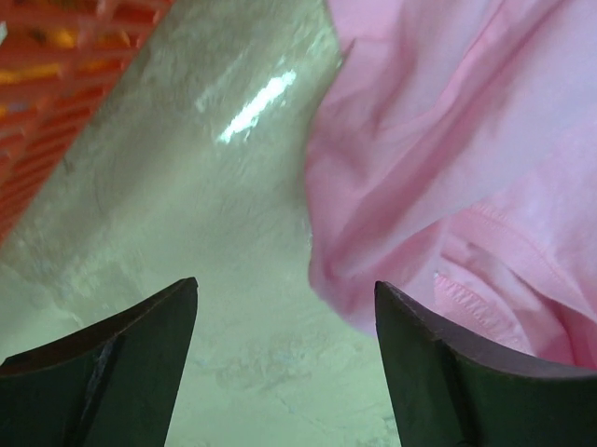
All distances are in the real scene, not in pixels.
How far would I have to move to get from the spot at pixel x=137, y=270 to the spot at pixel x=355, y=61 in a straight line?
Looks like 8.0 inches.
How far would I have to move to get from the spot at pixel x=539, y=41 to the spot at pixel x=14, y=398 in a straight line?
Looks like 7.7 inches.
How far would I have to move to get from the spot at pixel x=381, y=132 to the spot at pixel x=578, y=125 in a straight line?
Looks like 3.9 inches.
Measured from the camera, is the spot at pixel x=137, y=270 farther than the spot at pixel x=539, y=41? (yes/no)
Yes.
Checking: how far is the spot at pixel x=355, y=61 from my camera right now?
Close to 7.2 inches.
